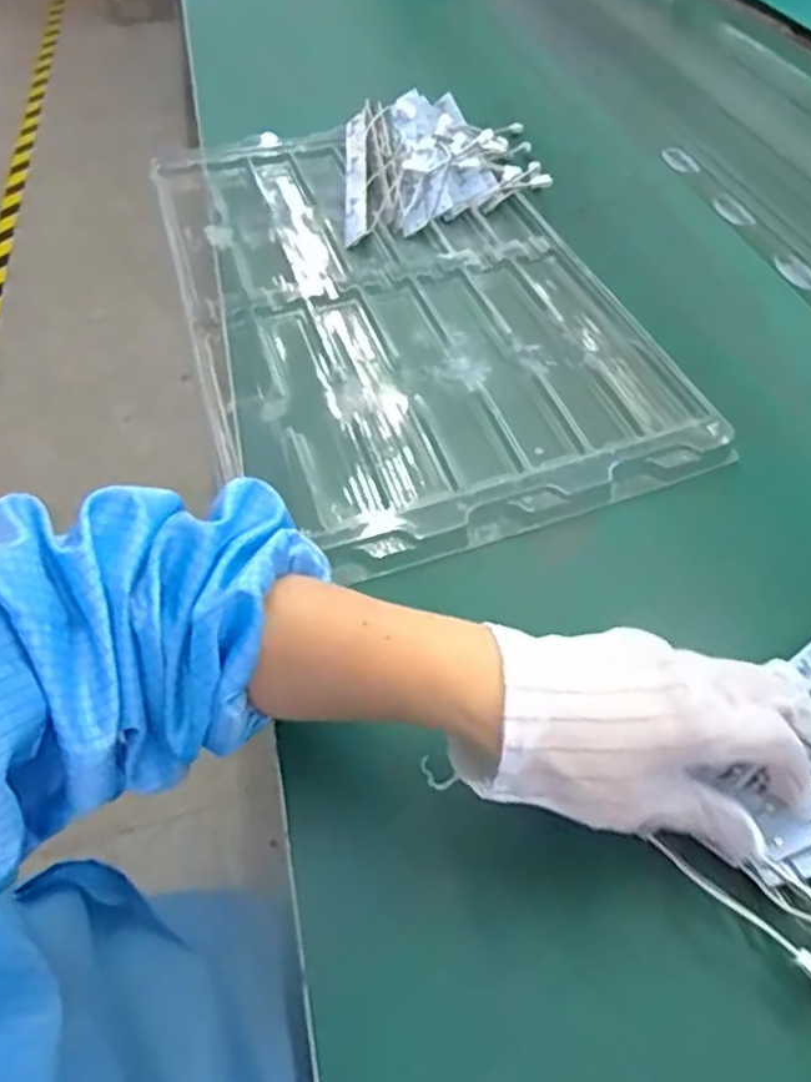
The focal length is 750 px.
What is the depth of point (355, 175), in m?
0.699
